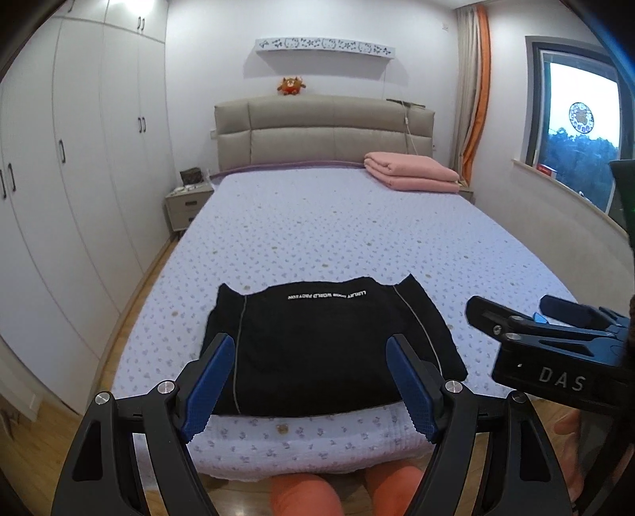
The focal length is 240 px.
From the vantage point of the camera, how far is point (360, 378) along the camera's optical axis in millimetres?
430

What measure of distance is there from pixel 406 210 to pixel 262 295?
3.179 feet

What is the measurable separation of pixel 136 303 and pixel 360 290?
1484 mm

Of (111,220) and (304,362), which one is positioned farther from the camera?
(111,220)

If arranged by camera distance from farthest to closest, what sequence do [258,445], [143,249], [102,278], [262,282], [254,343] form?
[143,249], [102,278], [262,282], [254,343], [258,445]

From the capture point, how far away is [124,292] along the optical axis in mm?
1201

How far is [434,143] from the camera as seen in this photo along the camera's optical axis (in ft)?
6.504

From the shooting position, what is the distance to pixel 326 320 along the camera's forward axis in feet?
1.796

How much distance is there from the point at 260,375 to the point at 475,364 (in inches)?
20.57

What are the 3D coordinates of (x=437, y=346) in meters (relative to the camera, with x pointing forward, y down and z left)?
(0.512, 0.183, -0.299)

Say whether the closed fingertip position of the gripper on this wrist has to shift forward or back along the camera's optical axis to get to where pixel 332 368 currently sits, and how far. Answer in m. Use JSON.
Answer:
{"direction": "forward", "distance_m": 0.319}

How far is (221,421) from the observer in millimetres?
394

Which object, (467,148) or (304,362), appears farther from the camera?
(467,148)

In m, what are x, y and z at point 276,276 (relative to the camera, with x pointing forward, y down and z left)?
(0.767, 0.020, 0.112)

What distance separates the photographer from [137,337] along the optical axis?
539 millimetres

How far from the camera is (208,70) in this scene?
1.446m

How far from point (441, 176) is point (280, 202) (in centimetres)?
116.8

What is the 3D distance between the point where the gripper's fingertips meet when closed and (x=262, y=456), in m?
0.395

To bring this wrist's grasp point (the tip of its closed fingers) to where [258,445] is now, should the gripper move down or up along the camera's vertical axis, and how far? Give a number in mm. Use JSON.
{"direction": "down", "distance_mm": 294}

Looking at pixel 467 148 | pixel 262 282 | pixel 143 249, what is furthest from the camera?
pixel 467 148

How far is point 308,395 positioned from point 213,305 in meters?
0.389

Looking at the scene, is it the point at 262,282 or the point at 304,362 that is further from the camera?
the point at 262,282

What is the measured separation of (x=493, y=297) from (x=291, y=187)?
1.240 m

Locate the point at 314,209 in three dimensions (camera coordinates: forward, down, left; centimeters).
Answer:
(118.5, -29.7, -1.0)

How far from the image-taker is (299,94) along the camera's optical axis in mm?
1671

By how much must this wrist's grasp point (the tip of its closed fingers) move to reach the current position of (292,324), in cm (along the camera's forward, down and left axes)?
(40.6, 8.8, 4.3)

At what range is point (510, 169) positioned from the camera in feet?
4.718
